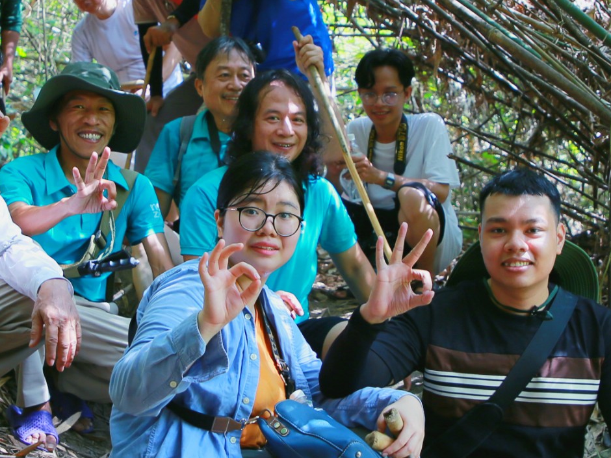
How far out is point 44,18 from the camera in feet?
22.7

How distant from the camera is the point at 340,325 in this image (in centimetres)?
338

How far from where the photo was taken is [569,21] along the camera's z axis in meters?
3.61

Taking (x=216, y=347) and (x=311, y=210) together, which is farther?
(x=311, y=210)

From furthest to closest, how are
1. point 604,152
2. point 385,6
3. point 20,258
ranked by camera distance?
1. point 385,6
2. point 604,152
3. point 20,258

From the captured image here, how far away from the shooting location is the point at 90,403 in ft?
12.0

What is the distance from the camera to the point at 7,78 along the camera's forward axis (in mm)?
5161

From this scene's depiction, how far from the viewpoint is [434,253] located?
4.48 meters

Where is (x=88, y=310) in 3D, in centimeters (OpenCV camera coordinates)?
(-71, 27, 349)

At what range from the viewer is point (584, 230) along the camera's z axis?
4.96 metres

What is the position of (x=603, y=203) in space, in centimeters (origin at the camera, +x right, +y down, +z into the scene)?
(120, -11, 445)

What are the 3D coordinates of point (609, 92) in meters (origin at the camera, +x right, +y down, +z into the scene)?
(0.97, -0.44, 3.54)

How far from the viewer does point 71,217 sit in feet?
12.2

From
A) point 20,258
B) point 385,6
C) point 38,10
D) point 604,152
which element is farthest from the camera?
point 38,10

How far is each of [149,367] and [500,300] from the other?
103cm

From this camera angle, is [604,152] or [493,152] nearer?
[604,152]

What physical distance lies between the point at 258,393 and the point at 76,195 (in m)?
1.15

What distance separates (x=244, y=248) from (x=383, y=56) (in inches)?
88.0

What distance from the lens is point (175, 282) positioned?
2.54m

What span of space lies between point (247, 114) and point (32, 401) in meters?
1.16

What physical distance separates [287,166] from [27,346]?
1068 mm

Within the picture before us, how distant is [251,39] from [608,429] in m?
2.08
